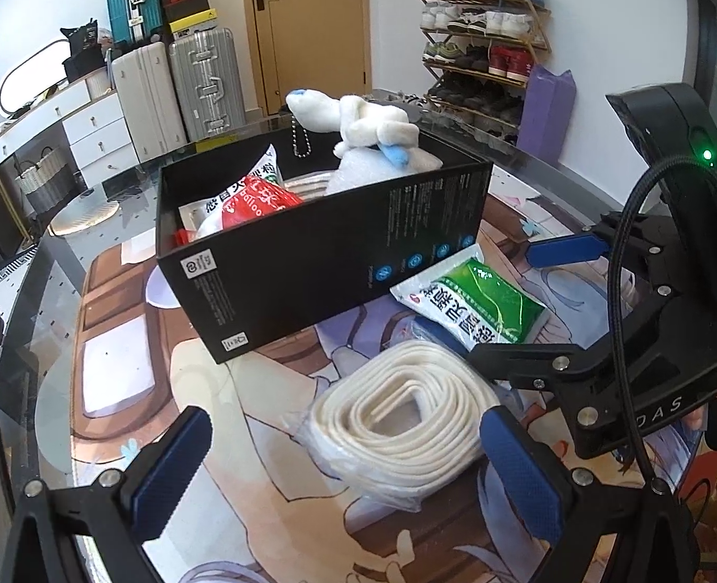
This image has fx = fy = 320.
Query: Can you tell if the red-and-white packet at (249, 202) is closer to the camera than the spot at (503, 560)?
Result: no
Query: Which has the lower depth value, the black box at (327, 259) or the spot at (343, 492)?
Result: the spot at (343, 492)
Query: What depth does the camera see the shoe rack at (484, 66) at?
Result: 115.3 cm
